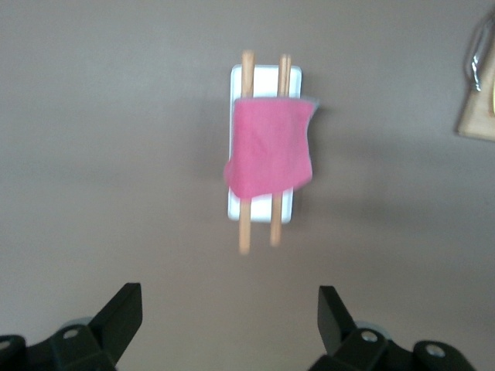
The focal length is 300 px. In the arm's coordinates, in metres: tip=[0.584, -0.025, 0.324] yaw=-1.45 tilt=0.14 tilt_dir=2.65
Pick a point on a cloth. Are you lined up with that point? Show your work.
Cloth: at (268, 162)
Where the gripper would land: (260, 184)
Error right in the image ~ 0.016 m
Error up in the image ~ 0.050 m
Image right, in the arm's axes = (cos(yaw), sin(yaw)) = (cos(-1.45), sin(-1.45)) = (0.121, -0.993)
Image up, in the arm's axes = (-sin(yaw), cos(yaw)) = (0.993, 0.121)
Move = error right * image right + error up * image up = 0.016 * (0.121, -0.993) + 0.050 * (0.993, 0.121) = (0.052, -0.010) m
New position = tip + move = (0.584, -0.025) + (0.052, -0.010) = (0.636, -0.035) m
Length of the move = sqrt(0.052**2 + (-0.010)**2) = 0.053 m
Lined up (within 0.02 m)? 0.053 >= 0.02, so no
